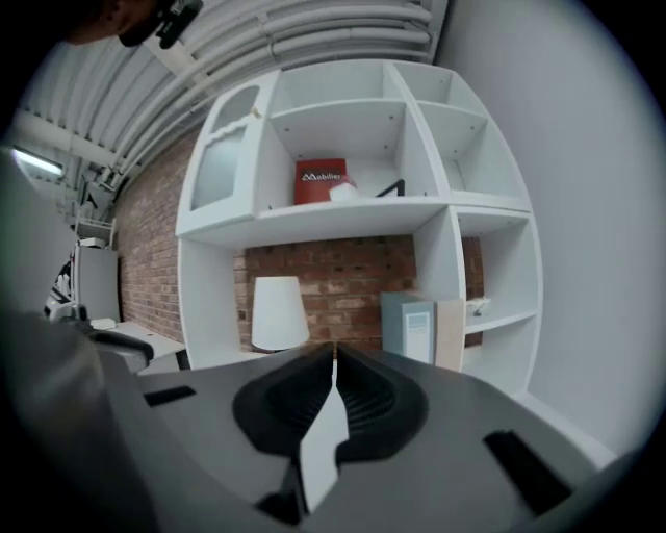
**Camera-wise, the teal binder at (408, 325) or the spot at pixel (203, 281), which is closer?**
teal binder at (408, 325)

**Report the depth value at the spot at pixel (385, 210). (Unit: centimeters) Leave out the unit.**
31.3

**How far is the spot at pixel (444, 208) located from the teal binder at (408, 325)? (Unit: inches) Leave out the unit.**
10.0

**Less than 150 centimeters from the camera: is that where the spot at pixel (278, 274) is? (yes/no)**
yes

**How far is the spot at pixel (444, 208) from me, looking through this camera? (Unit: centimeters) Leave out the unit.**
28.7

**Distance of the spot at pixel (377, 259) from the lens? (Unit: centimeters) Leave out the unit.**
58.4

